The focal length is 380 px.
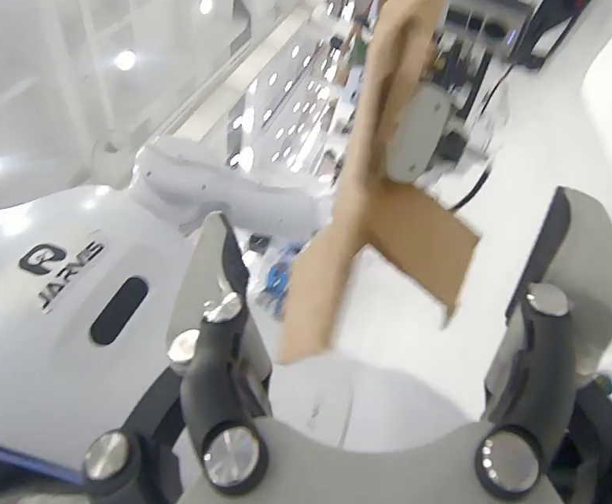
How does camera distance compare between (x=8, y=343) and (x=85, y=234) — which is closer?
(x=8, y=343)

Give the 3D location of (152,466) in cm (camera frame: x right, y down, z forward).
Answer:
(-2.9, 4.2, 8.3)

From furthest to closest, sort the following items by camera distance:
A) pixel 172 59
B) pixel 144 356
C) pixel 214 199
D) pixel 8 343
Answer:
1. pixel 172 59
2. pixel 214 199
3. pixel 144 356
4. pixel 8 343

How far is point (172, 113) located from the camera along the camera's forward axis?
5772mm

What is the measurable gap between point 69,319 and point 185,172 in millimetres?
258

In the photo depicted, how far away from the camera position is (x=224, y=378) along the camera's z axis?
0.263 feet

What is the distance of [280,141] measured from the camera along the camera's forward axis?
673.9 centimetres

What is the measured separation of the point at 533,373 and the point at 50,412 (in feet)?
1.211

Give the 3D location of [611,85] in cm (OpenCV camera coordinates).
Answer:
(42.6, -22.9, 44.2)

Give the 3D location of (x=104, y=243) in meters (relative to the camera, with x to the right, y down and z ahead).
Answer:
(-0.183, -0.008, 0.382)

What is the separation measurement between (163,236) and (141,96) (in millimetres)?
5579

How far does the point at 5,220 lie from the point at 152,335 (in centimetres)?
18.5

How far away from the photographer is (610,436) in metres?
0.070

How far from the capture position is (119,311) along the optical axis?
1.226 ft

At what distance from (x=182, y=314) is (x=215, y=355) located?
0.020 meters

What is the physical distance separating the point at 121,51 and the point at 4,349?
5324 millimetres

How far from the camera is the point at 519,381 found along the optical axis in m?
0.065

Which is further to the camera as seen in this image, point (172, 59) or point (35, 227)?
point (172, 59)

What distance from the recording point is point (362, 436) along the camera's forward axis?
0.421 metres

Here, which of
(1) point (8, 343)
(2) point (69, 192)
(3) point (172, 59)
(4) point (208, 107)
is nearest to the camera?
(1) point (8, 343)

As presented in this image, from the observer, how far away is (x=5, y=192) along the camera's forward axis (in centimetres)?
427.3

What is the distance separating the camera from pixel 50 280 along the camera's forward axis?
0.348m

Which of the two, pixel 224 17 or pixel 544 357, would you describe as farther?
pixel 224 17
